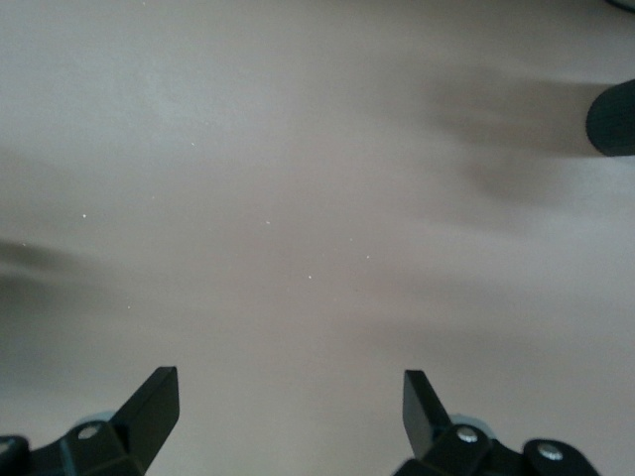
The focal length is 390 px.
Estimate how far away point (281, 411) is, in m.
0.593
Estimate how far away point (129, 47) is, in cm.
50.8
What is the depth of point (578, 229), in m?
0.538
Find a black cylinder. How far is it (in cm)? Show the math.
Location: (611, 113)
Edges: (610, 87), (610, 156)
Apparent size = 156 − 87 = 69 px
True size ≈ 8.5 cm
Distance = focal length × true size ÷ apparent size = 390 × 8.5 ÷ 69 = 48.0 cm
